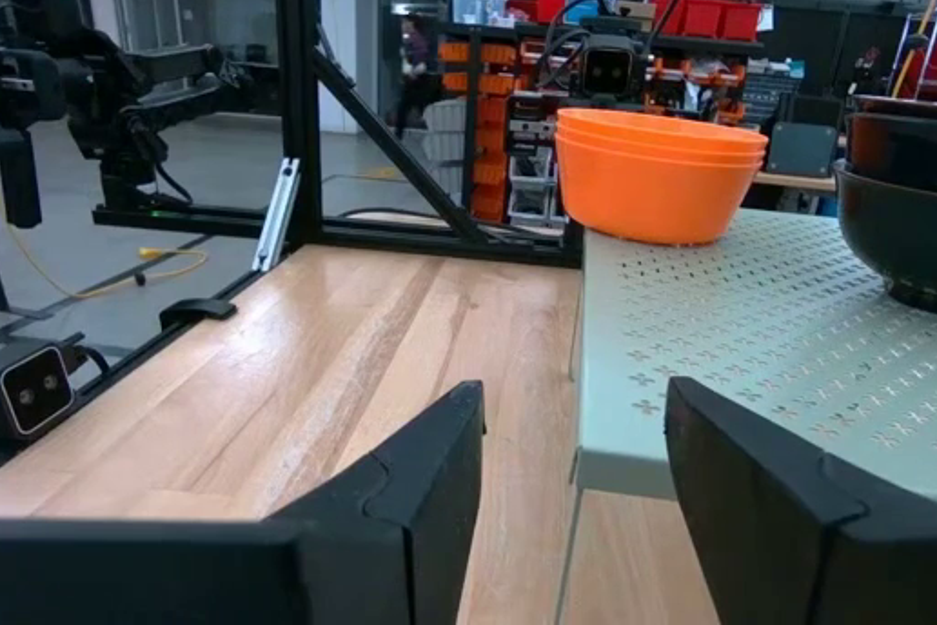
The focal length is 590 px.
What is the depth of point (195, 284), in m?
0.670
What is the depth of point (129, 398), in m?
0.424
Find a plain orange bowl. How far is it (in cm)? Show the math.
Location: (652, 200)
Endpoints: (562, 182), (736, 209)
Apparent size = sqrt((736 - 562)^2 + (209 - 182)^2) = 176 px
Actual size ≈ 10.0 cm
Depth = focal length * actual size / apparent size = 590 * 10.0 / 176 = 33.5 cm
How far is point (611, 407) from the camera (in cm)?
15.6
